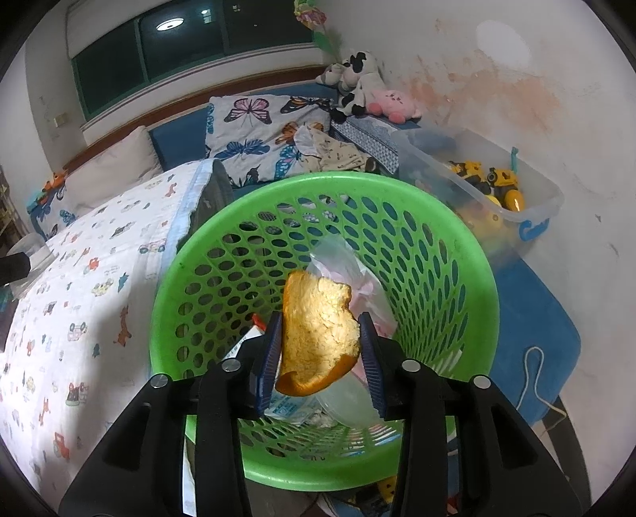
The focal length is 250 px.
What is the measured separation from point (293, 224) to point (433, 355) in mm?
205

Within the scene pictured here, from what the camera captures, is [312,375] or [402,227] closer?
[312,375]

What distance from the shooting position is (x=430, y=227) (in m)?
0.197

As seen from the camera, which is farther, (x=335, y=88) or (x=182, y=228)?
(x=335, y=88)

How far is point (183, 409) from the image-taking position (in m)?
0.060

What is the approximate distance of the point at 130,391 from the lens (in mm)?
140

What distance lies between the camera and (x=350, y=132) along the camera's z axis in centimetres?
98.9

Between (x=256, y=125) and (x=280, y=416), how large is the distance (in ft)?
3.535

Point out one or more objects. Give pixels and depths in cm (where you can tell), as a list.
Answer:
- clear cup (349, 402)
- clear toy bin (528, 187)
- printed wrapper (286, 409): 20.5 cm
- white cord (527, 377)
- orange peel (318, 337): 10.8 cm
- green mesh basket (457, 254)

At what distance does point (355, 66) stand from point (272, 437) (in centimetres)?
123.3

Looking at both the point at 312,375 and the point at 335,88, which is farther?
the point at 335,88

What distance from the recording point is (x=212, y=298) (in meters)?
0.241

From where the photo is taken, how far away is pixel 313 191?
253mm

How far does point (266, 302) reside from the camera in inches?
12.47

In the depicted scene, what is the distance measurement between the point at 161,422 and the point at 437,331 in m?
0.217

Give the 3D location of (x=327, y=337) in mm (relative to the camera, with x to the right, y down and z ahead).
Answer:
(3, 37, 108)

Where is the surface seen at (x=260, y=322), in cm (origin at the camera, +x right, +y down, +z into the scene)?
(-7.5, 8.2, 29.5)

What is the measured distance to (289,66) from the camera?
1.438 meters
